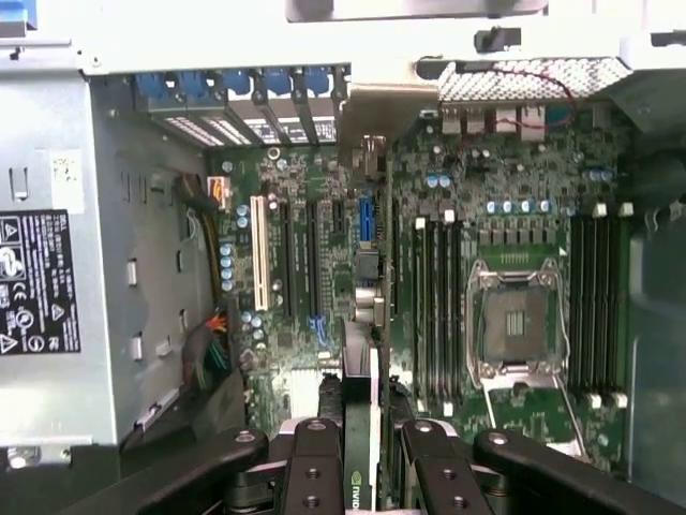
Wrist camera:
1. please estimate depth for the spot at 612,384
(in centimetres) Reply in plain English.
Approximately 33.2 cm.
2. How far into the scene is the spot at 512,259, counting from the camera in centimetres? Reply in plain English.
It's about 32.9 cm away.
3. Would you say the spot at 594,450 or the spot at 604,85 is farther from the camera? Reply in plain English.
The spot at 594,450, by depth.
